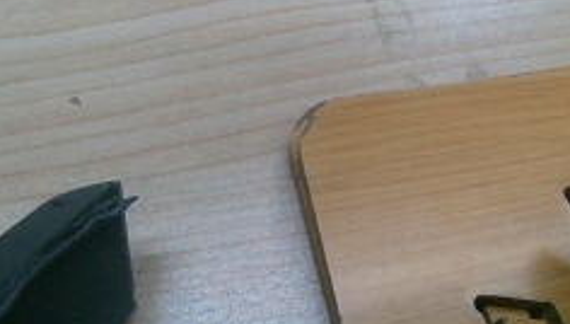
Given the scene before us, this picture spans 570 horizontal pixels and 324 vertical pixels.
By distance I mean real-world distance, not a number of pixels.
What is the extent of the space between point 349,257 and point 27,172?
6.9cm

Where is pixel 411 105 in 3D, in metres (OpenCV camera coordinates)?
(0.028, -0.012, 0.114)

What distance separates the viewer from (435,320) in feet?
0.303

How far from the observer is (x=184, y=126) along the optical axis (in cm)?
11.9

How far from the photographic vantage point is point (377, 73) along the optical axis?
12.9 cm

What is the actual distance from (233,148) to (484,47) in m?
0.071

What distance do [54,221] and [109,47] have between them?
66 mm

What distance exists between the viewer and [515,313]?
93 mm

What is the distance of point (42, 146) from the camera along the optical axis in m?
0.115

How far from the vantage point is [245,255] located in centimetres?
10.5

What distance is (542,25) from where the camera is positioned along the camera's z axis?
14.0 cm

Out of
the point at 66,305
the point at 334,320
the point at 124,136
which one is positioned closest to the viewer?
the point at 66,305

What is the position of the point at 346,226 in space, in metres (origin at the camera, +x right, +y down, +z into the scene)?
(0.012, 0.012, 0.100)

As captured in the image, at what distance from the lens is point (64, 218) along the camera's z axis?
74 mm

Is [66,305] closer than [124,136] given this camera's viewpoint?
Yes

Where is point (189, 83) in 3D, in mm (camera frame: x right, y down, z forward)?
(-22, -18, 125)

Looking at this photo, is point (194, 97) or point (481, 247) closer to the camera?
point (481, 247)

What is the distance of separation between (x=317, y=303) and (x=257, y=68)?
58mm

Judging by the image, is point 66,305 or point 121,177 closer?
point 66,305

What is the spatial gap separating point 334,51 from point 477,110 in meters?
0.038

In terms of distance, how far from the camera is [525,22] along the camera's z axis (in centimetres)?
14.0

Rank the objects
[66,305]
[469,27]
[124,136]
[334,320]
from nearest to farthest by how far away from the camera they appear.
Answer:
[66,305]
[334,320]
[124,136]
[469,27]

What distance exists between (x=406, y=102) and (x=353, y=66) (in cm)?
2.0
